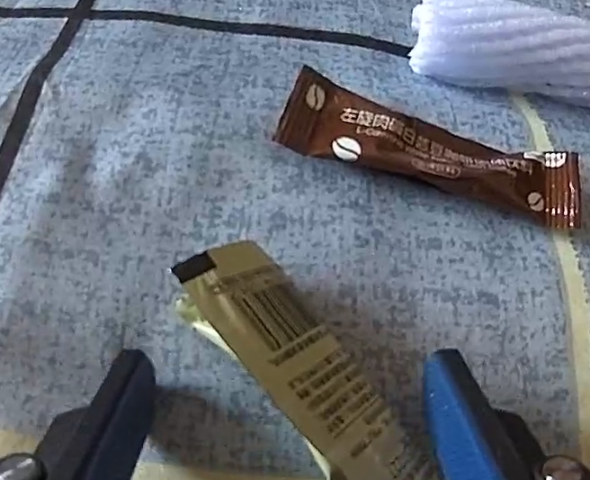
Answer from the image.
How far does pixel (7, 215) lie from the point of view of this shot? (Unit: metres)
0.136
Compare the depth of pixel (67, 381) and pixel (468, 451); which is closer to the camera?
pixel (468, 451)
I want the one farther from the camera, pixel (297, 455) or pixel (469, 416).
pixel (297, 455)
camera to pixel (340, 249) distance pls
(Unit: metres)
0.144
What's the camera depth reading for pixel (346, 104)? (Unit: metres)
0.159
Straight-line distance, pixel (469, 416) to pixel (340, 249)? (Unit: metres)
0.062
